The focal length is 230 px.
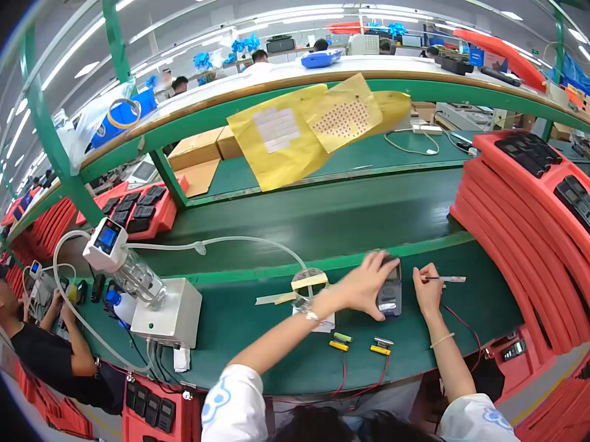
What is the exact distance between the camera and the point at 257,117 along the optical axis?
331 millimetres

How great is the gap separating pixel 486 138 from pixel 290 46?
2.820 meters

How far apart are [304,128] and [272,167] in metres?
0.092

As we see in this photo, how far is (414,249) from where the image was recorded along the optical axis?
49.6cm

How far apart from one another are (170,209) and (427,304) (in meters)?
0.910

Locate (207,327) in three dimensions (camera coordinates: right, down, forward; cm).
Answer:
(-22.9, 27.0, 50.3)

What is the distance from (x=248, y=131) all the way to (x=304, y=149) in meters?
0.100

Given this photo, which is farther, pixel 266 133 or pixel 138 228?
pixel 138 228

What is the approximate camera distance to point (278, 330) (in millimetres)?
339

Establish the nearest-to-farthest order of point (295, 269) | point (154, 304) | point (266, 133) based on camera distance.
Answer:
1. point (266, 133)
2. point (154, 304)
3. point (295, 269)

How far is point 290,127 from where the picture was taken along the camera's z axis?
34.5 cm

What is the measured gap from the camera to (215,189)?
93.5 centimetres

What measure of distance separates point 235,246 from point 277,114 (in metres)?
1.292

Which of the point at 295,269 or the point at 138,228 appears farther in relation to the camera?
the point at 138,228

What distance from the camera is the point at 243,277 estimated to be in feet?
1.964

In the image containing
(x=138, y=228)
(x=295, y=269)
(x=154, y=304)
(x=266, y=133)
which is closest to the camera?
(x=266, y=133)

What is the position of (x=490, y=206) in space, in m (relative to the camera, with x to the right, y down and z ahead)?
(0.487, -0.036, 0.409)

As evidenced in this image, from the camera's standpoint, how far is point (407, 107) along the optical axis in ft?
1.023

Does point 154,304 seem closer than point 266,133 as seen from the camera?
No

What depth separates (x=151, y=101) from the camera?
0.458 metres

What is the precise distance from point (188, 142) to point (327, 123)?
99.0 cm

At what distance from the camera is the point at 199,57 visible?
85.73 inches

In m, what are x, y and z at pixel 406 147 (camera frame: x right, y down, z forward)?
(0.501, -0.338, 0.905)
